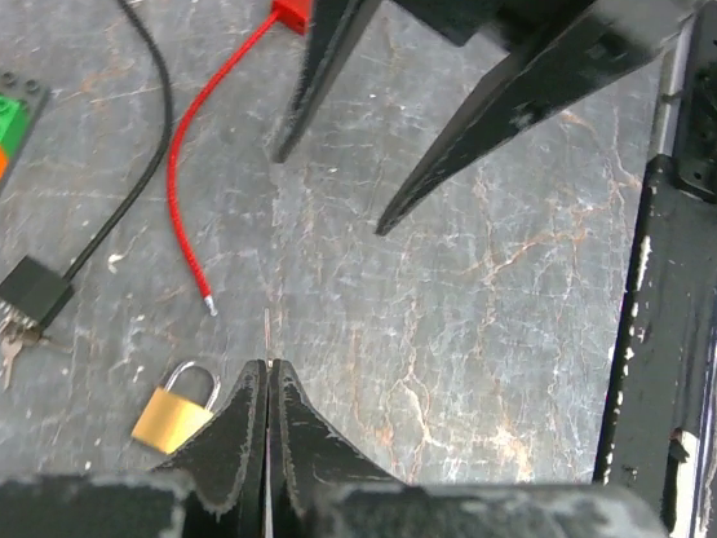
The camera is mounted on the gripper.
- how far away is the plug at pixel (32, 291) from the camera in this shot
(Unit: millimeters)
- About 317 mm.
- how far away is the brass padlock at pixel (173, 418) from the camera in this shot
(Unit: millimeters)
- About 313 mm.
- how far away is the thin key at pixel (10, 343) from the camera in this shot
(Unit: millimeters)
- About 322 mm.
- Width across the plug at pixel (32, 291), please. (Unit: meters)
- About 0.035 m.
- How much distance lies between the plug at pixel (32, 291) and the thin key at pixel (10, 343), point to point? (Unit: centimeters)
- About 3.4 cm.
